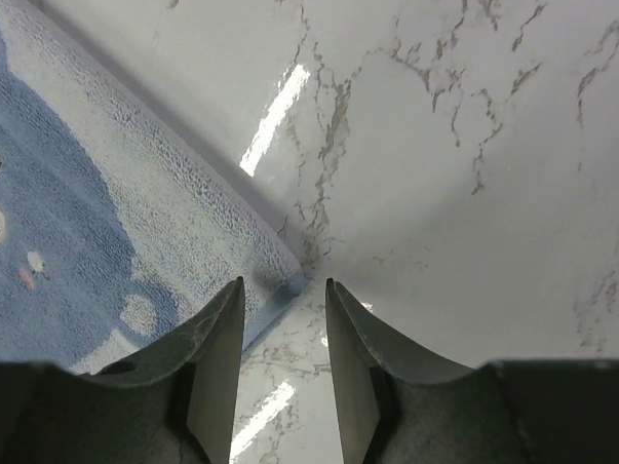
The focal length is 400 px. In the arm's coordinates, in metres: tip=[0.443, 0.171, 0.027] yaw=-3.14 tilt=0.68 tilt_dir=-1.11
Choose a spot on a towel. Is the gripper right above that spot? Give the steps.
Towel: pixel (102, 235)
Going straight down, the gripper lands at: (292, 283)
Gap right in the image ≈ -0.093 m
Gap up in the image ≈ 0.011 m
Image right, in the arm's axes = (cos(yaw), sin(yaw)) = (cos(-3.14), sin(-3.14)) = (-1.000, -0.002)
Image up, in the arm's axes = (-sin(yaw), cos(yaw)) = (0.002, -1.000)
Move = gap right · image right + gap up · image up = -0.093 · (-1.000, -0.002) + 0.011 · (0.002, -1.000) = (0.093, -0.011) m
Goal = tip + move = (0.443, 0.171) + (0.093, -0.011) = (0.536, 0.160) m
Length of the move = √(0.093² + (-0.011)²) = 0.094 m
Lined up (within 0.02 m)? 0.094 ≥ 0.02, so no
